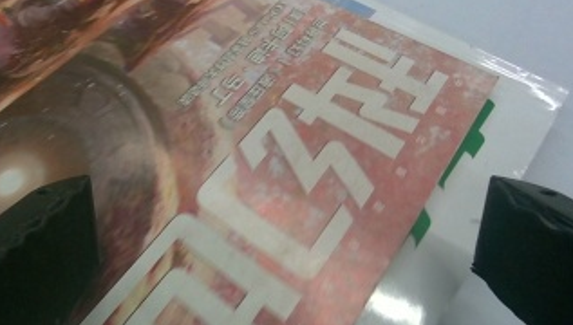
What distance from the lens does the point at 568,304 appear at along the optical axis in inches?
2.69

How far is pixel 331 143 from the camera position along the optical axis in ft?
0.384

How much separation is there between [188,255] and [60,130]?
6.0 cm

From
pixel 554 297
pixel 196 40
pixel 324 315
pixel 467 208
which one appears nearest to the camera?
pixel 554 297

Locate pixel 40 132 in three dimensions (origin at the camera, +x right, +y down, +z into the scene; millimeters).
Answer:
(-77, -9, 117)

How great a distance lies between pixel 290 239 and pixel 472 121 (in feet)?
0.231

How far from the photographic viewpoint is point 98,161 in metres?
0.112

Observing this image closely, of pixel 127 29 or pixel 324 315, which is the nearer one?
pixel 324 315

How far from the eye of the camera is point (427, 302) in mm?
101

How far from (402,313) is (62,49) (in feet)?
0.455

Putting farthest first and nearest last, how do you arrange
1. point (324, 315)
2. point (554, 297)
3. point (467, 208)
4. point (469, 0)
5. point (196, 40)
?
point (469, 0) > point (196, 40) > point (467, 208) > point (324, 315) > point (554, 297)

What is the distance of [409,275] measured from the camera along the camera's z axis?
0.103 meters

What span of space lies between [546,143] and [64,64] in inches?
6.85

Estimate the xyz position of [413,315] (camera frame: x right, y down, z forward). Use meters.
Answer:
(0.031, 0.038, 0.099)

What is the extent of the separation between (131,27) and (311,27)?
0.218 feet

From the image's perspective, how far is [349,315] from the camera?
9.3 cm

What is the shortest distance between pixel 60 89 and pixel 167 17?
47mm

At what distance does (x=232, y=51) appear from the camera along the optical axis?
0.446 feet

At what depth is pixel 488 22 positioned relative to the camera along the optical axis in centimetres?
17.9

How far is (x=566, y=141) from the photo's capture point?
0.150 meters

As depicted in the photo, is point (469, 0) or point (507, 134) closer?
point (507, 134)

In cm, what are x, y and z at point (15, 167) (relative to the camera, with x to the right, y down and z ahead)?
(-8.1, 0.1, 11.0)

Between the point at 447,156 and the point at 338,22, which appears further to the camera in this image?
the point at 338,22
